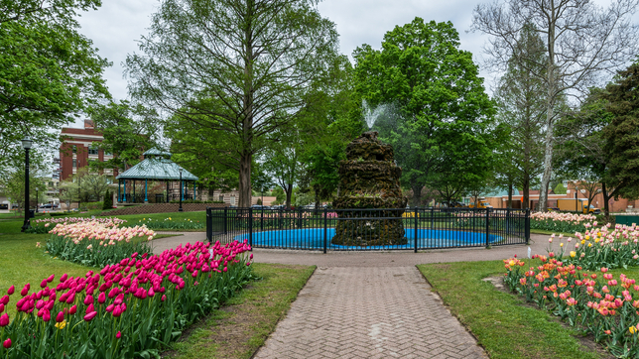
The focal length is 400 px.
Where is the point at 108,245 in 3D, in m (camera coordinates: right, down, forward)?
(-4.45, 1.42, 9.21)

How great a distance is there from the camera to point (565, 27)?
1992 cm

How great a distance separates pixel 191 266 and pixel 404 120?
21.7 m

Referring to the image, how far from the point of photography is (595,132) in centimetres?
2226

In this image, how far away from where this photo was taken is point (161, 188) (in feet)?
163

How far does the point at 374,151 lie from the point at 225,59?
9785 millimetres

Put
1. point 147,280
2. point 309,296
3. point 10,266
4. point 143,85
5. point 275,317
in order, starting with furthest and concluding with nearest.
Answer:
1. point 143,85
2. point 10,266
3. point 309,296
4. point 275,317
5. point 147,280

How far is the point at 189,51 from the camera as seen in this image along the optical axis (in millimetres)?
18749

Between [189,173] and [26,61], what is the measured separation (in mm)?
28029

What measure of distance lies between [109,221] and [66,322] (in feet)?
28.2

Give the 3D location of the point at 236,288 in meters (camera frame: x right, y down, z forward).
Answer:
(-1.34, 1.84, 6.97)

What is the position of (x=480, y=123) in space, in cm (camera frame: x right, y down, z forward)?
(1082, -373, 2511)

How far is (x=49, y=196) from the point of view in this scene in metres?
76.5

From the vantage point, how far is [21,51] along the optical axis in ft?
43.1

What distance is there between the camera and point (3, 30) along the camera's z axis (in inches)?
497

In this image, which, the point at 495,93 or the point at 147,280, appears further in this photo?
the point at 495,93

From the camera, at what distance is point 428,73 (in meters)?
26.0

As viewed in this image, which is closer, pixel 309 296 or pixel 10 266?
pixel 309 296

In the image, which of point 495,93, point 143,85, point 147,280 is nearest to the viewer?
point 147,280

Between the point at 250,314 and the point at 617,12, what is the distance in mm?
23086

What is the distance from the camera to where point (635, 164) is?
1777 cm

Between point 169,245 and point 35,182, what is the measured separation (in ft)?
122

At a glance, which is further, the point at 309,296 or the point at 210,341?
the point at 309,296
